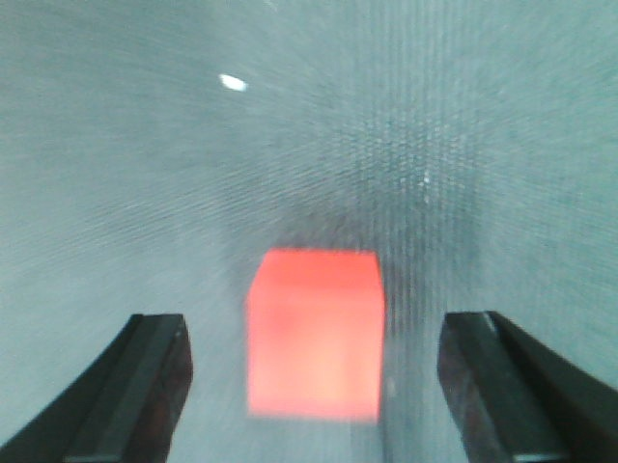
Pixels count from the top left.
(1) Planning a pinch grasp: is the magnetic block at [316, 299] narrower than the 17 millimetres finger gap? True or false?
Solution: False
(2) Can you tell how far the magnetic block at [316, 299] is from the camera? No need to be exact.
Solution: 141 millimetres
(3) What's the camera depth reading for the small white scrap at [230, 82]? No need to be exact.
Solution: 149 millimetres
